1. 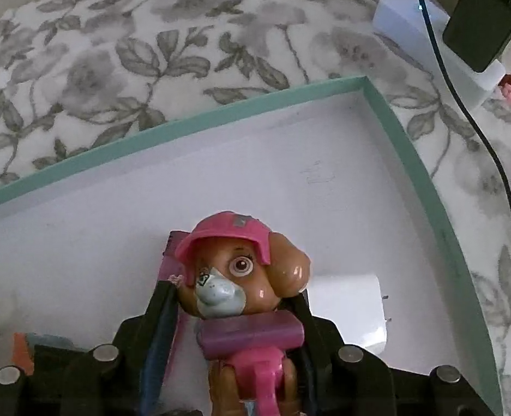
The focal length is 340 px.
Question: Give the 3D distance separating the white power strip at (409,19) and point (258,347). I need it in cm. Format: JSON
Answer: {"result_cm": 25.7}

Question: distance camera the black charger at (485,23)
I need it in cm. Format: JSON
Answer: {"result_cm": 16.0}

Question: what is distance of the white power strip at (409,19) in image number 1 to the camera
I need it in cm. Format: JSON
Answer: {"result_cm": 21.6}

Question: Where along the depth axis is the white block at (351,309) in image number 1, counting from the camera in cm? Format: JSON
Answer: {"result_cm": 14.4}

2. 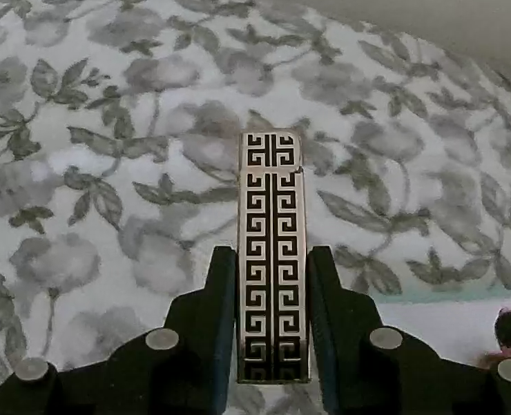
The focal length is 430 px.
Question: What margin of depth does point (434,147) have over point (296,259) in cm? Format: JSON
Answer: {"result_cm": 25.9}

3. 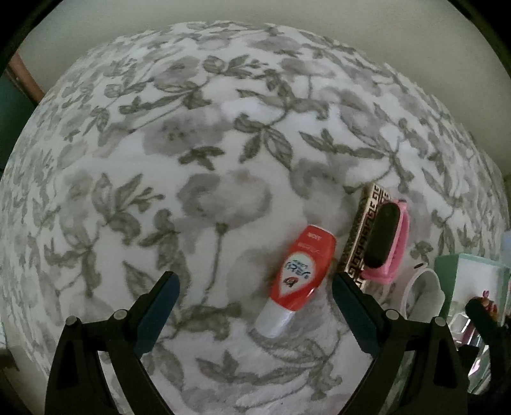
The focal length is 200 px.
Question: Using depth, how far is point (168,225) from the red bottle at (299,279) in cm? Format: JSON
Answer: {"result_cm": 9.7}

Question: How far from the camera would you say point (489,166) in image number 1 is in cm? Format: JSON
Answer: {"result_cm": 20.0}

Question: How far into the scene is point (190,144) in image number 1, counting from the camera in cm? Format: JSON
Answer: {"result_cm": 19.8}

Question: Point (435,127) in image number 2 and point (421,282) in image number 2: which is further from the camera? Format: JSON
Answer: {"result": "point (435,127) in image number 2"}

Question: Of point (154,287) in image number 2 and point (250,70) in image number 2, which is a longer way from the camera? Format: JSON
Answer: {"result": "point (250,70) in image number 2"}

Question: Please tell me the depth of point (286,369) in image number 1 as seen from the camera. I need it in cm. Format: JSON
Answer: {"result_cm": 8.2}

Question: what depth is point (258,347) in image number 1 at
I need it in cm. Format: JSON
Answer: {"result_cm": 8.5}

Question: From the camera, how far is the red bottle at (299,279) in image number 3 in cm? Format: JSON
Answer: {"result_cm": 10.9}

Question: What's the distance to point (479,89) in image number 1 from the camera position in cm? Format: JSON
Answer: {"result_cm": 19.9}

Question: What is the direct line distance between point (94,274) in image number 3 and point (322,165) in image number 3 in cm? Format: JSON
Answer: {"result_cm": 21.3}

